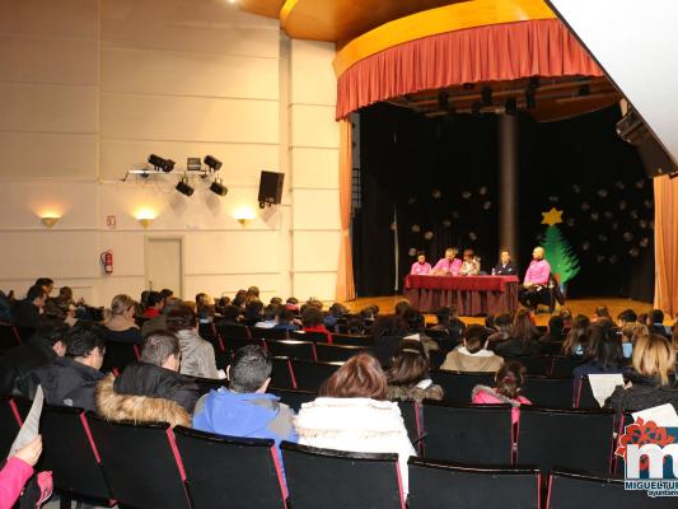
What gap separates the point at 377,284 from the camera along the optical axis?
599 inches

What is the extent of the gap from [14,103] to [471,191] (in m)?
9.52

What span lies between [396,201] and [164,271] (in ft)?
17.5

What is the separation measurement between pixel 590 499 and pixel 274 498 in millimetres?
1098

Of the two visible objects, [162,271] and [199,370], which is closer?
[199,370]

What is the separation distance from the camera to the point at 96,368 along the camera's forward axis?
3.57m

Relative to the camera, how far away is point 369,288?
1505cm

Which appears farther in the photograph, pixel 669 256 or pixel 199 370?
pixel 669 256

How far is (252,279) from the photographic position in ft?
44.6

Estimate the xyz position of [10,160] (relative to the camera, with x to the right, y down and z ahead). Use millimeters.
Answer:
(-5632, -1604, 12078)

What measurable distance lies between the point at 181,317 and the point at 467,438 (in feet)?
9.10

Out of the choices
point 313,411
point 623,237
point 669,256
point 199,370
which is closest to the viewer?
point 313,411

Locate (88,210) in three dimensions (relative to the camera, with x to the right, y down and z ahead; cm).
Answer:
(-444, -78, 1250)

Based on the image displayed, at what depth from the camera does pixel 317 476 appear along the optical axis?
2.46 meters

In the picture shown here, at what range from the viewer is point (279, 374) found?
4898 millimetres

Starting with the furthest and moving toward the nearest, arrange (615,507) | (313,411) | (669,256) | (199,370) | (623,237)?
(623,237), (669,256), (199,370), (313,411), (615,507)

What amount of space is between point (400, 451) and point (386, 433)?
81 mm

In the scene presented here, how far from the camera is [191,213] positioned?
1323cm

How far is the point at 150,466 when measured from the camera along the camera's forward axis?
2869mm

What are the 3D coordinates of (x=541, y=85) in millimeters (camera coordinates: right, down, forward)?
(3732, -3110, 13085)

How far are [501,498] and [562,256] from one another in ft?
46.7

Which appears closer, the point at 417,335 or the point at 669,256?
the point at 417,335

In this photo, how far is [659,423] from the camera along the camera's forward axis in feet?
9.36
